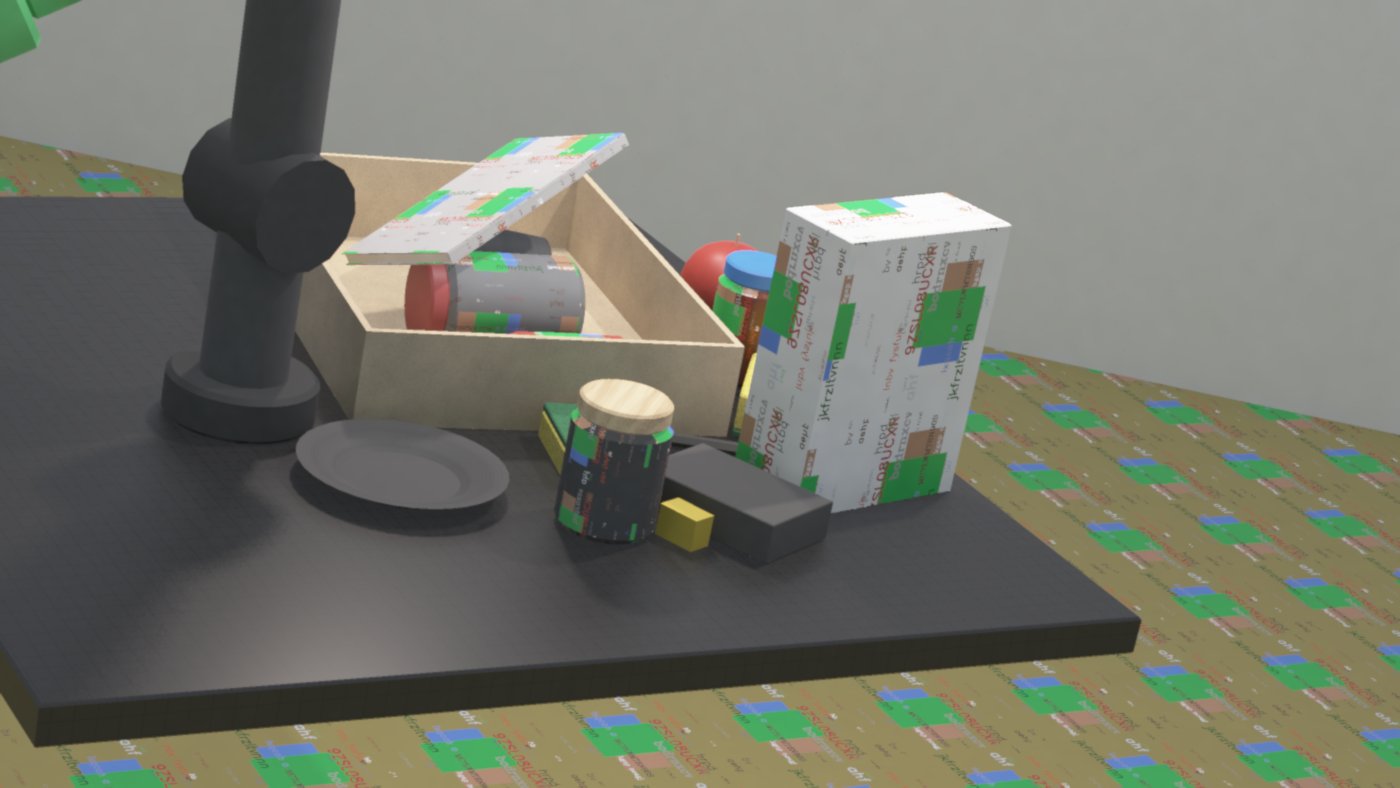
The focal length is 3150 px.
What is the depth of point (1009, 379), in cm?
479.1
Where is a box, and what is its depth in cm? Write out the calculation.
Pixel: (746, 503)
Opposite edges: (666, 472), (817, 540)
Size in pixels = sqrt((817 - 666)^2 + (540 - 472)^2) = 166 px
Actual size ≈ 11.9 cm
Depth = focal length * actual size / size in pixels = 3150 * 11.9 / 166 = 225.8 cm
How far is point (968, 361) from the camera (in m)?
2.363
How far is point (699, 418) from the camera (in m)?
2.417
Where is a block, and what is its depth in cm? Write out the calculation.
Pixel: (684, 524)
Opposite edges: (659, 512), (709, 537)
Size in pixels = sqrt((709 - 659)^2 + (537 - 512)^2) = 56 px
Actual size ≈ 4.0 cm
Depth = focal length * actual size / size in pixels = 3150 * 4.0 / 56 = 225.0 cm
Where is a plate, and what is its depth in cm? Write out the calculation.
Pixel: (402, 464)
Opposite edges: (296, 449), (508, 479)
Size in pixels = sqrt((508 - 296)^2 + (479 - 449)^2) = 214 px
Actual size ≈ 15.1 cm
Depth = focal length * actual size / size in pixels = 3150 * 15.1 / 214 = 222.3 cm
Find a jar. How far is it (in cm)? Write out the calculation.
Pixel: (496, 295)
Opposite edges: (405, 289), (584, 296)
Size in pixels = sqrt((584 - 405)^2 + (296 - 289)^2) = 179 px
Actual size ≈ 14.1 cm
Depth = focal length * actual size / size in pixels = 3150 * 14.1 / 179 = 248.1 cm
